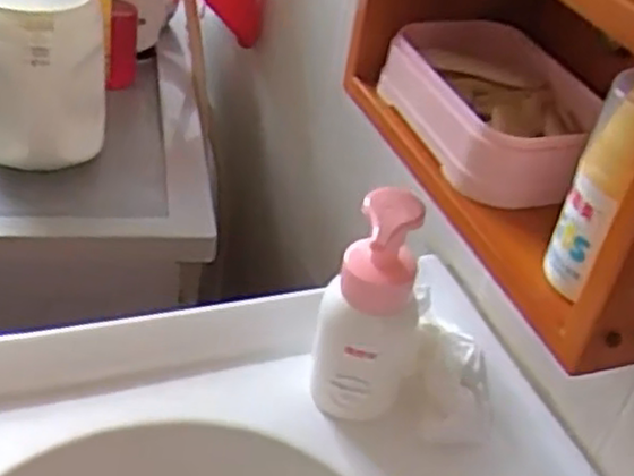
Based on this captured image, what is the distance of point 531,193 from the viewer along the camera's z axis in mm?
417

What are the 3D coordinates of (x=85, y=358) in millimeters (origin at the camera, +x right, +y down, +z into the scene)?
(-157, 82, 569)

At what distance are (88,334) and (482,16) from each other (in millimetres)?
334

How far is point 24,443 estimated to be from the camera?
52.6 cm

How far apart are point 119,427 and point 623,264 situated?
0.343 metres

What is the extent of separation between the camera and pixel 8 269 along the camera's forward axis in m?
0.748

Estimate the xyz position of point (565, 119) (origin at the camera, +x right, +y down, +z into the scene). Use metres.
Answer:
(0.135, -0.064, 0.468)

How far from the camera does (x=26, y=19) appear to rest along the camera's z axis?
711 millimetres

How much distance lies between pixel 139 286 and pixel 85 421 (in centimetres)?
25.0

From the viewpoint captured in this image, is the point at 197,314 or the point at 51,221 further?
the point at 51,221

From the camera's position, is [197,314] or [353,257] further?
[197,314]

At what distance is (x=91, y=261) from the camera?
0.754 metres

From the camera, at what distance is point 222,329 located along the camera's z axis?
0.602 metres

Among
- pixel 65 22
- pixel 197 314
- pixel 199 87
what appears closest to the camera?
pixel 197 314

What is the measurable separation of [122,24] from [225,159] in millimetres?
212

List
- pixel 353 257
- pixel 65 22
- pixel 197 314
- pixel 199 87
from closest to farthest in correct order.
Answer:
pixel 353 257
pixel 197 314
pixel 65 22
pixel 199 87

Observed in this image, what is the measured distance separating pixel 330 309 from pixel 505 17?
8.03 inches

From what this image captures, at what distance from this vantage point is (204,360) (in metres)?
0.586

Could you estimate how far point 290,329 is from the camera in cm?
61.7

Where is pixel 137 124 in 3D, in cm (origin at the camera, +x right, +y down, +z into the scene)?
(-19.4, -12.3, 90.8)

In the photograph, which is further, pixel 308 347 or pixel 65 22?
pixel 65 22

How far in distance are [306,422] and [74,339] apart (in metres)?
0.169

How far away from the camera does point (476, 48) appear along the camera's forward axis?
1.604 feet
